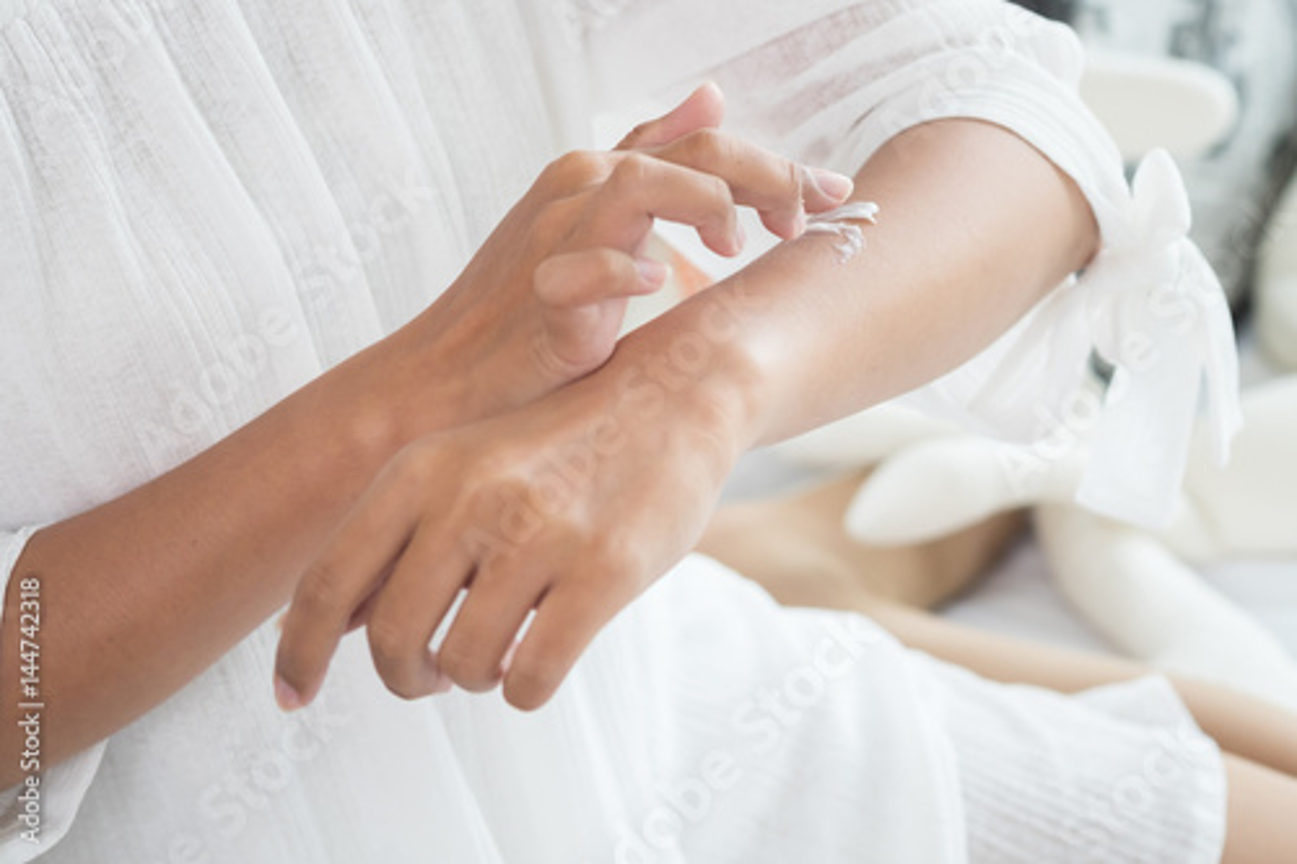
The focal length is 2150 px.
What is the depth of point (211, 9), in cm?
84.6
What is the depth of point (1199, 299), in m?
0.97
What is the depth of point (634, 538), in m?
0.68
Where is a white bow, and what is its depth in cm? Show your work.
Position in the image: (1158, 354)
Edges: (1150, 525), (1163, 151)
Apparent span = √((1163 − 1150)² + (525 − 151)²) = 374 px
True span ≈ 17.0 cm
Distance from the camera = focal length × true span / apparent span = 2150 × 17.0 / 374 = 97.7 cm
